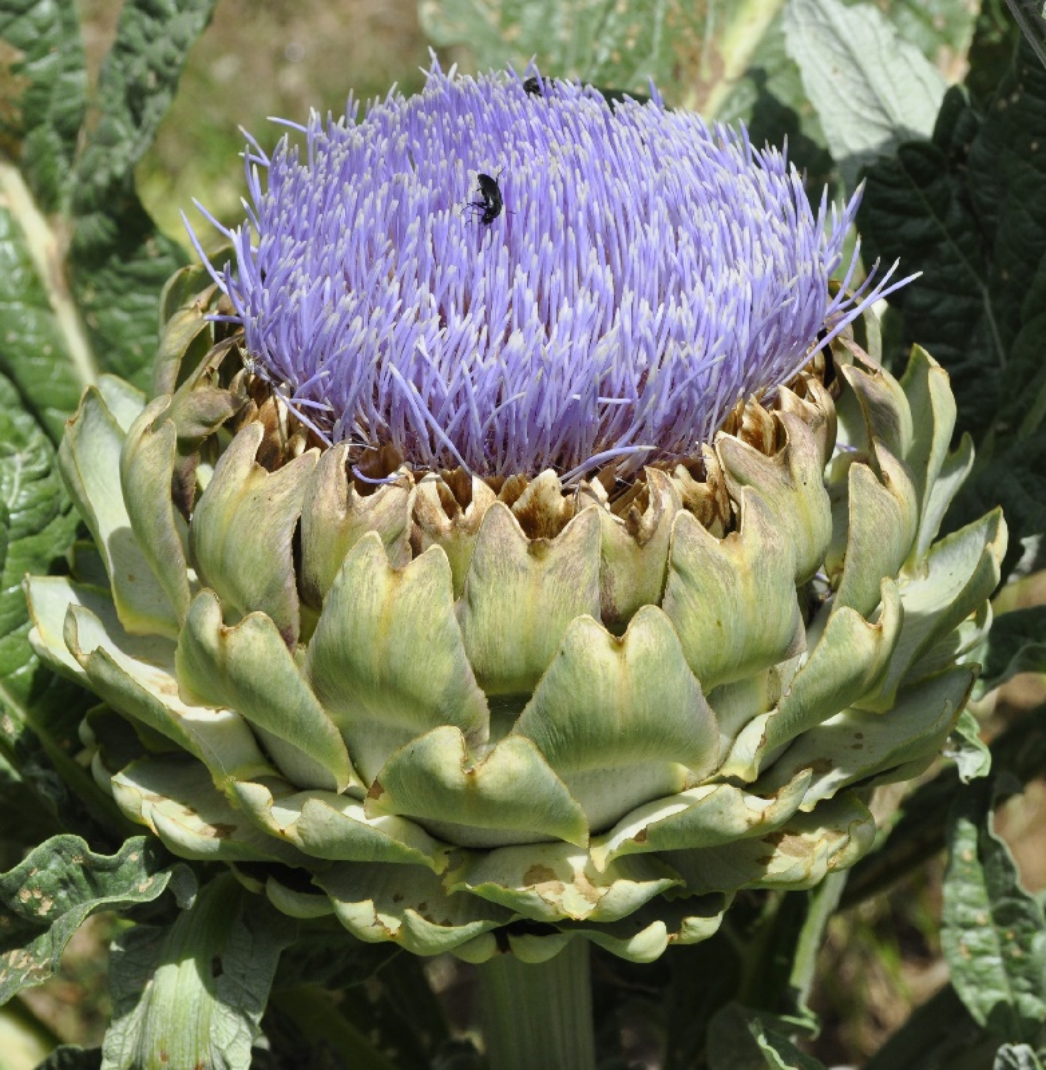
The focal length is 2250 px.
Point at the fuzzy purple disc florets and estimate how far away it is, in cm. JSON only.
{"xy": [531, 281], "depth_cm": 30.1}
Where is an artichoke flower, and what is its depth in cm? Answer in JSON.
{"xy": [520, 532], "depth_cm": 28.4}
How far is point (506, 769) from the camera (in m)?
0.280
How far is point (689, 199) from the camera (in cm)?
31.4
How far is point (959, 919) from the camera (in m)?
0.352
